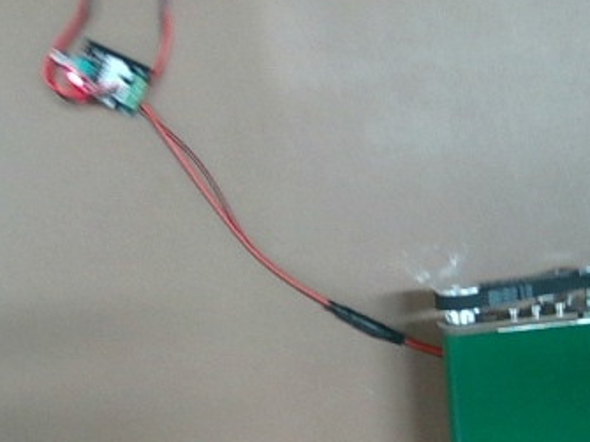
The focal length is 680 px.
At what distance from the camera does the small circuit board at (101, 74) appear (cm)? 45.3 cm.
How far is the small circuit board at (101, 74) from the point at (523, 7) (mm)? 289 mm.
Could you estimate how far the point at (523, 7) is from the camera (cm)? 48.8 cm.
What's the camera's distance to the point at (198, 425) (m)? 0.479 m.
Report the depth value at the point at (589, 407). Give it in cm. 43.1 cm.
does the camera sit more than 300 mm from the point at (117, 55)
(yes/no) Yes.
